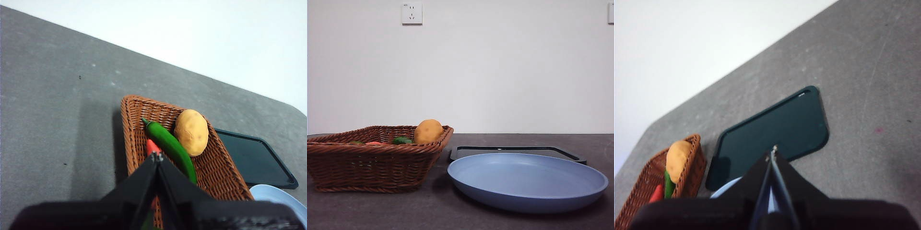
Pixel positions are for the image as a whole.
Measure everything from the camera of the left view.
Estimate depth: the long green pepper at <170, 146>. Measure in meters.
0.381 meters.
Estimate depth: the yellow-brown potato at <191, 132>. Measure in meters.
0.387 meters.
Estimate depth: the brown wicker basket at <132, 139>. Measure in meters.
0.305 meters.
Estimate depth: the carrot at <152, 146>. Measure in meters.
0.360 meters.
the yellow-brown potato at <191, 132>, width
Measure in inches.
2.6 inches.
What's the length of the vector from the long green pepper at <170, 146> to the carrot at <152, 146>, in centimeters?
3.7 centimeters.
